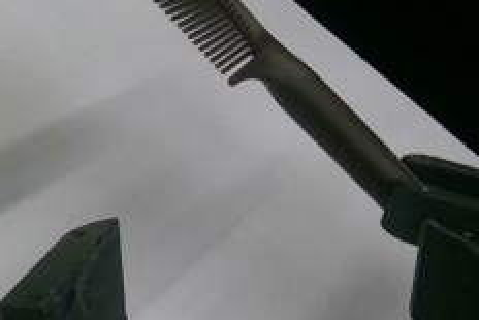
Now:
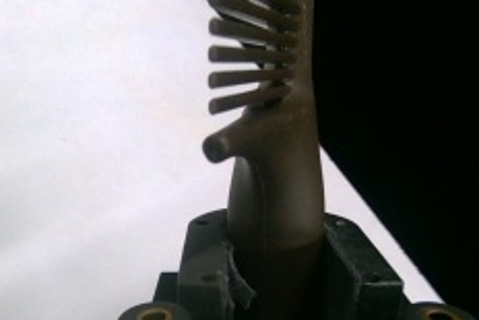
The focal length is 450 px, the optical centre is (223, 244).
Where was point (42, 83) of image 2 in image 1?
[91, 34]
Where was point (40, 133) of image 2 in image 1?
[98, 73]
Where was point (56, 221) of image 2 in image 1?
[125, 138]
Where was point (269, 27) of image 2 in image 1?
moved
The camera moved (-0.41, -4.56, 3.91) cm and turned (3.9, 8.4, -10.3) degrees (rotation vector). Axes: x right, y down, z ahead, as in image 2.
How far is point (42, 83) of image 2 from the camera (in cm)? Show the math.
In image 1: (91, 34)
Lens distortion: small
Corrected for the turn = (91, 34) rotated by (-3.9, -8.4, 10.3) degrees = (60, 35)
Shift in y = 35 - 83 = -48 px
Pixels from centre = 35 - 244 = -209 px
Depth = (focal length × move down - pixels from centre × move ahead) / shift = (450 × (-4.56) - (-209) × 3.91) / (-48) = (-2052 - (-817.19)) / (-48) = -1234.81 / (-48) = 25.7 cm
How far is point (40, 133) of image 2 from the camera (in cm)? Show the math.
In image 1: (98, 73)
Lens distortion: small
Corrected for the turn = (98, 73) rotated by (-3.9, -8.4, 10.3) degrees = (59, 74)
Shift in y = 74 - 133 = -59 px
Pixels from centre = 74 - 244 = -170 px
Depth = (focal length × move down - pixels from centre × move ahead) / shift = (450 × (-4.56) - (-170) × 3.91) / (-59) = (-2052 - (-664.7)) / (-59) = -1387.3 / (-59) = 23.5 cm
